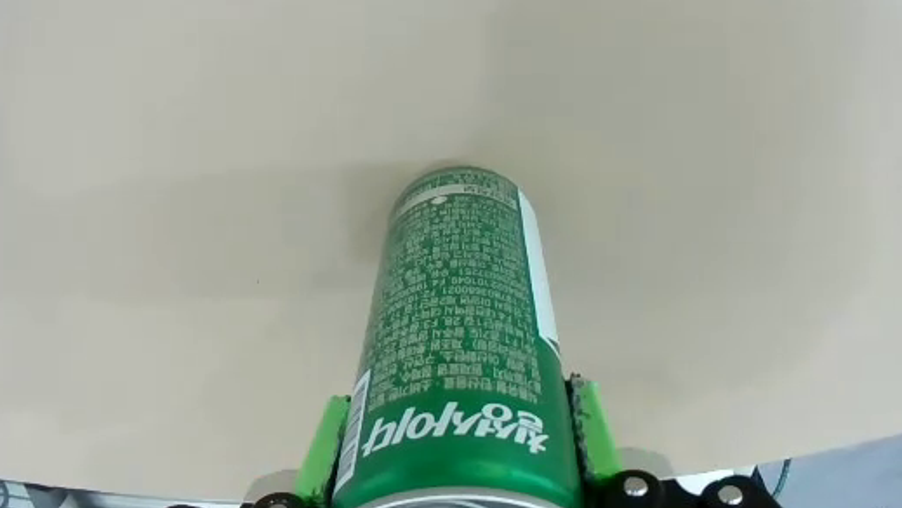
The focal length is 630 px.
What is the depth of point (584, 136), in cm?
21.0
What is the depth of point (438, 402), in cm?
11.1
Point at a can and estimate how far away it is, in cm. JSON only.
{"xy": [454, 503], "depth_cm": 9.8}
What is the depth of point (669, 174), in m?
0.219
